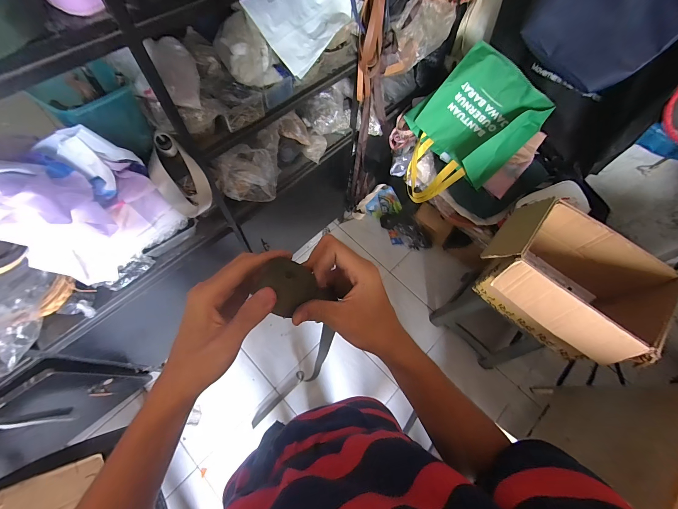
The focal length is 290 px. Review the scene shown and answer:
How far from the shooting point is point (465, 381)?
142.3cm

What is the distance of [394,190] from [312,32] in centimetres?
99.8

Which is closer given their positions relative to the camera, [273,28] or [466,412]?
[466,412]

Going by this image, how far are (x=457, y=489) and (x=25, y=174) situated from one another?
2.430ft

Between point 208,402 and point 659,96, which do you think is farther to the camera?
point 208,402

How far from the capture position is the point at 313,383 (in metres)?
1.292

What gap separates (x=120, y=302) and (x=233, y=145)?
0.531 m

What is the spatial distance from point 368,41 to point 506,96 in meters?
0.569

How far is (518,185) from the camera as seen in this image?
1.116m

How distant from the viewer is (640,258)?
806 mm

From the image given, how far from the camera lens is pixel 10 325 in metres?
0.576

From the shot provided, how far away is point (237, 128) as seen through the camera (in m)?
0.682

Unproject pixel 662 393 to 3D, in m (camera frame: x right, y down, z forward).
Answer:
(0.968, 0.417, 0.869)

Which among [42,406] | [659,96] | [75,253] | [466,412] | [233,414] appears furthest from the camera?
[233,414]

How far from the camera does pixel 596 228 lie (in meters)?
0.834

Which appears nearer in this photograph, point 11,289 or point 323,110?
point 11,289

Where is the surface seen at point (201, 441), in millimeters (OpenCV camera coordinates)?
(-570, 775, 1199)

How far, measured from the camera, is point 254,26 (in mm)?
580

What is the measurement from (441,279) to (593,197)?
69.2 centimetres

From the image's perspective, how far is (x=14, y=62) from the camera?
0.375 m

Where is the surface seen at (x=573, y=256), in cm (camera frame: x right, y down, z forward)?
(79.4, 0.6, 98.1)

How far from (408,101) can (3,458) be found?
2024mm

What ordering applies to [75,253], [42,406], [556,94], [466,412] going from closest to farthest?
[466,412] → [75,253] → [42,406] → [556,94]
